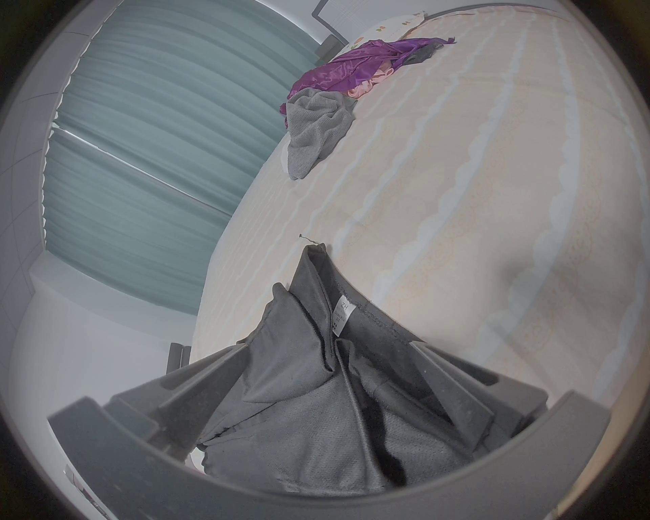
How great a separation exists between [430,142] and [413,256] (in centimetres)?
12.4

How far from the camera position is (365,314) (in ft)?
0.43

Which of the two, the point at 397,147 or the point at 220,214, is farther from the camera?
the point at 220,214

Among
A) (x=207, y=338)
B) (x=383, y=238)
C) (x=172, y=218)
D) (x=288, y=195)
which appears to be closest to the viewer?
(x=383, y=238)

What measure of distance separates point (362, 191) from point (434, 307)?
146 mm

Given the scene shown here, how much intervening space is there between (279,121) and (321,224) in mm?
1480

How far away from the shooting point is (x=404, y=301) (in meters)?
0.11

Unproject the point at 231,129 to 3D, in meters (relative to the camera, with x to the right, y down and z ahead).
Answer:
(-0.737, -1.033, 1.079)

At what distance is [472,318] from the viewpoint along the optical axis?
79mm

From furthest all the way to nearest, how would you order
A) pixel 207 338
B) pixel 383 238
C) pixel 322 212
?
1. pixel 207 338
2. pixel 322 212
3. pixel 383 238

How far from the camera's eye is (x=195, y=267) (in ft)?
5.59

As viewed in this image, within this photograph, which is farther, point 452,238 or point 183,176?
point 183,176

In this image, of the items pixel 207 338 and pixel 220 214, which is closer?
pixel 207 338

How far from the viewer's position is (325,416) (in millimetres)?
103

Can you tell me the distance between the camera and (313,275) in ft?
0.55

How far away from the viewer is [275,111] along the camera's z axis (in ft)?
3.65

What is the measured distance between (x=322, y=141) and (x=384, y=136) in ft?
0.40

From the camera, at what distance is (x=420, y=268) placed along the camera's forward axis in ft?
0.38

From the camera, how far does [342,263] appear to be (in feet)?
0.57

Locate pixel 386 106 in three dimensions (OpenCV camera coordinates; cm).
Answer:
(10.3, -25.3, 22.3)

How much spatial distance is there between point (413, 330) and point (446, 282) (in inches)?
1.49

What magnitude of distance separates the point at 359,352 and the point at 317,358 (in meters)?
0.03

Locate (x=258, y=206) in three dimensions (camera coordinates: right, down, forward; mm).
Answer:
(-232, -189, 578)
